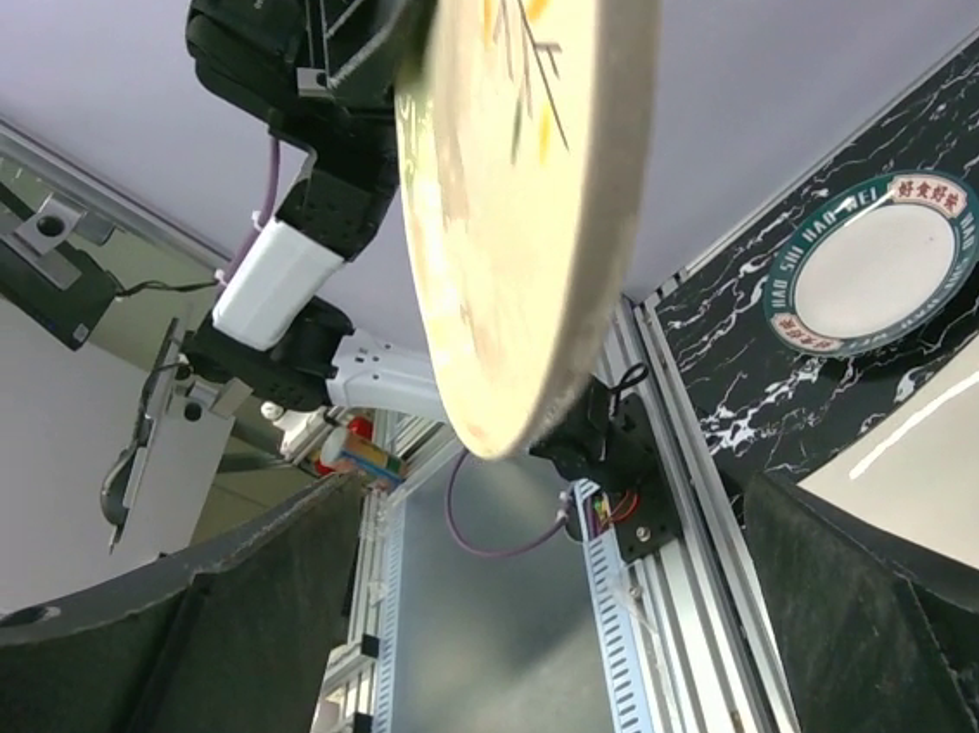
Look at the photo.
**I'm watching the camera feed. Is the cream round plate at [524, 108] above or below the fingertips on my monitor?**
Above

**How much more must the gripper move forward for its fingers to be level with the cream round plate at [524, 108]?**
Approx. 2 in

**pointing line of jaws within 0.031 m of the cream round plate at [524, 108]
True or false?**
False

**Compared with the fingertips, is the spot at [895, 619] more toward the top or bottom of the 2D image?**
Bottom

